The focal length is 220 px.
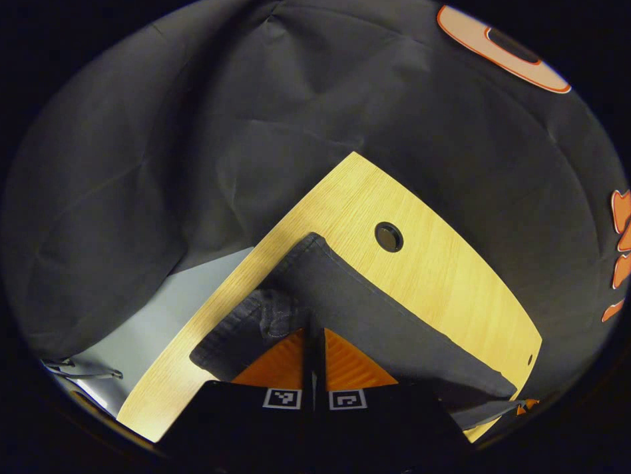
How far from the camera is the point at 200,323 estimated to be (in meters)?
0.193

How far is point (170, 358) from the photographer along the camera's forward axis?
0.528 ft

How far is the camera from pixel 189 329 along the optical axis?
0.605 ft

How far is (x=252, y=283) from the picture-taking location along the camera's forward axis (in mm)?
234

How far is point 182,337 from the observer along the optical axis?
178mm

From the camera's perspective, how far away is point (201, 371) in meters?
0.167

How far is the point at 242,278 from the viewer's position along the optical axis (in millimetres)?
232

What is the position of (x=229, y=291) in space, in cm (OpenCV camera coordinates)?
(-9.7, 6.9, 22.1)

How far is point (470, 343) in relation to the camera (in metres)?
0.310

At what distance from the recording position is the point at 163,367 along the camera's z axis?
15.2cm
